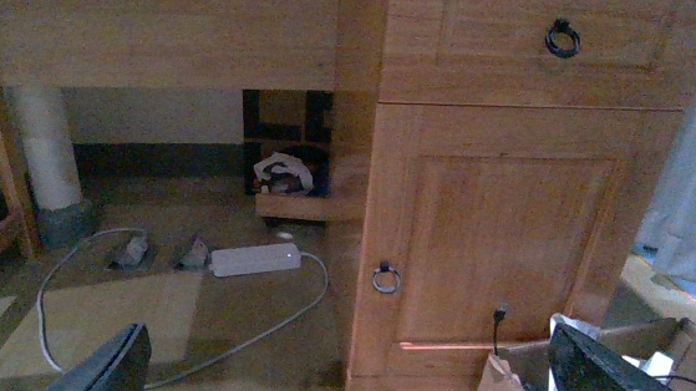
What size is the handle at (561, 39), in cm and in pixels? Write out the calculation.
Actual span ≈ 4.1 cm
Opposite edges: (552, 28), (574, 55)
Span in pixels = sqrt((574 - 552)^2 + (55 - 28)^2) = 35 px
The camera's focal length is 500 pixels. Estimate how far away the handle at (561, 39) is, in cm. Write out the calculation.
Depth = focal length * actual span / span in pixels = 500 * 4.1 / 35 = 58.6 cm
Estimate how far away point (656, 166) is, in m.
0.664
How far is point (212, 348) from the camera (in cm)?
94.0
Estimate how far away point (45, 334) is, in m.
0.954
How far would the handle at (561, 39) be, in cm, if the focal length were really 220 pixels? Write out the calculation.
Depth = focal length * actual span / span in pixels = 220 * 4.1 / 35 = 25.8 cm
